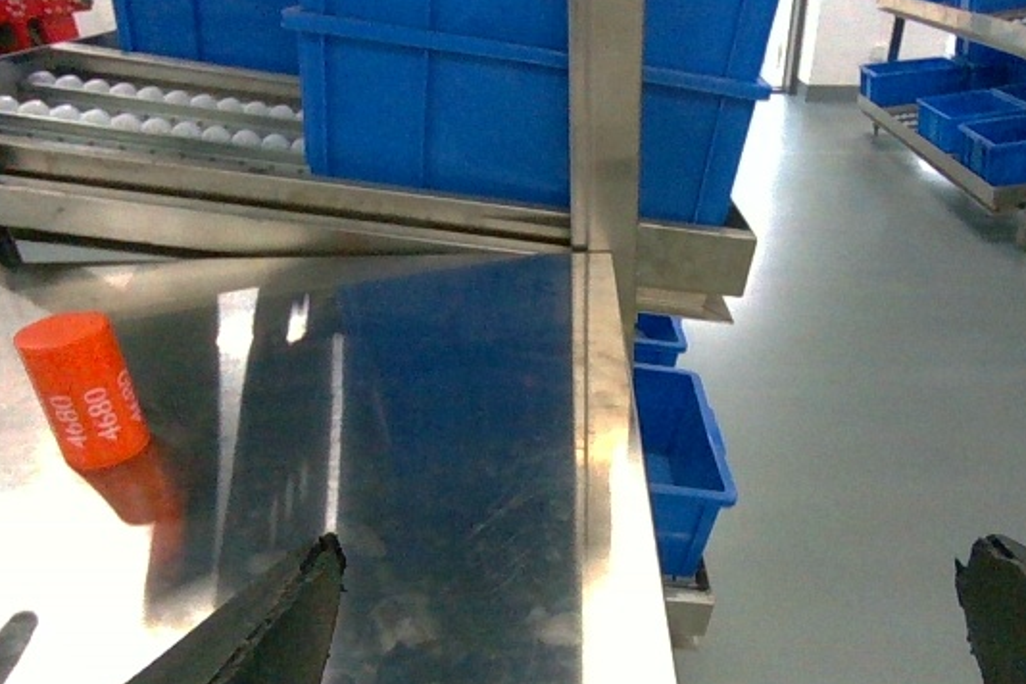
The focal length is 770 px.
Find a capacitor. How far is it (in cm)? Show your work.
Location: (83, 390)
Edge pixels: (54, 315), (119, 463)
Apparent size = sqrt((119 - 54)^2 + (463 - 315)^2) = 162 px
Real size ≈ 9.3 cm
Distance from the camera = focal length * real size / apparent size = 770 * 9.3 / 162 = 44.2 cm
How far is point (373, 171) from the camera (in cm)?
81.5
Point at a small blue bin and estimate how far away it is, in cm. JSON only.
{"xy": [688, 464], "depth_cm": 127.5}
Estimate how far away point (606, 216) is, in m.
0.737
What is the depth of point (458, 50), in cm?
74.0
